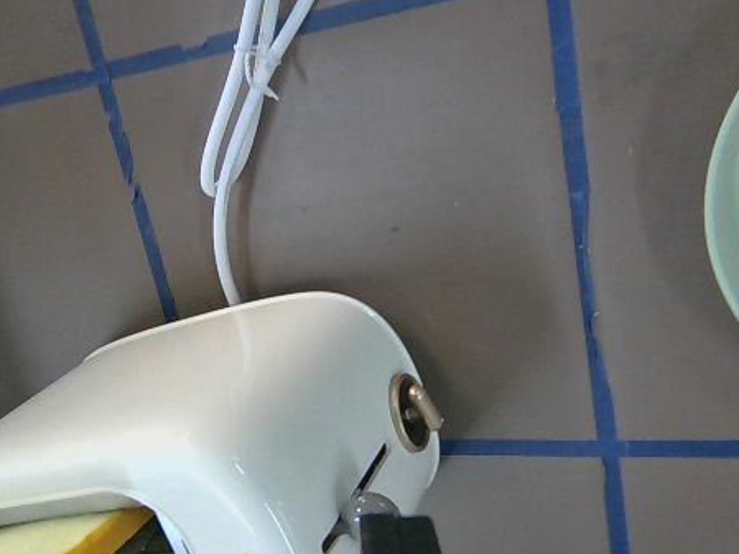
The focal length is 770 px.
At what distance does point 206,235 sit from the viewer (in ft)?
1.44

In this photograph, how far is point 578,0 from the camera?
0.34 m

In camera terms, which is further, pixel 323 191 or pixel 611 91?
pixel 323 191

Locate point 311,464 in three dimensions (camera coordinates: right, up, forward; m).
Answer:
(-0.023, -0.075, 0.302)

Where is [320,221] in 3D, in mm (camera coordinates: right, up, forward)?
(-27, 30, 412)

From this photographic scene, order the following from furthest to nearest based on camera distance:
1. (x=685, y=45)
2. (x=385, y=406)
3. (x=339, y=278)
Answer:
(x=339, y=278), (x=385, y=406), (x=685, y=45)

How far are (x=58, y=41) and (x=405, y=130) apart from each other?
20.7cm

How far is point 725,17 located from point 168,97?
10.74 inches

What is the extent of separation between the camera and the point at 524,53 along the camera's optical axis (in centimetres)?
35.2

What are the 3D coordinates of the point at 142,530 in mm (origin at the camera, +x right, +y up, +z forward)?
(-102, -114, 338)

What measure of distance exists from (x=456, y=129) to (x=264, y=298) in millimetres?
149

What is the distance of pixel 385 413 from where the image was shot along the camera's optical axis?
36.3 centimetres

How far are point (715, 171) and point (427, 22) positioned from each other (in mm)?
143

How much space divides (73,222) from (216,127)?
0.13 meters

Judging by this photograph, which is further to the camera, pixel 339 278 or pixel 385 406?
pixel 339 278

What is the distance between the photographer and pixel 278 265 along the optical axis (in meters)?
0.43

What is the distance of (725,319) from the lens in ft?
1.19

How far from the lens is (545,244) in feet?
1.24

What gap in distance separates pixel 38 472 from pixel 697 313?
0.30 metres

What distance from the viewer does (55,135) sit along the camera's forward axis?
448 mm

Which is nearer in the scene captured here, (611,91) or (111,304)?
(611,91)

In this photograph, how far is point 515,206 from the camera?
0.38 metres

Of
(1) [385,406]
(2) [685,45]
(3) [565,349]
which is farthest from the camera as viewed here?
(3) [565,349]
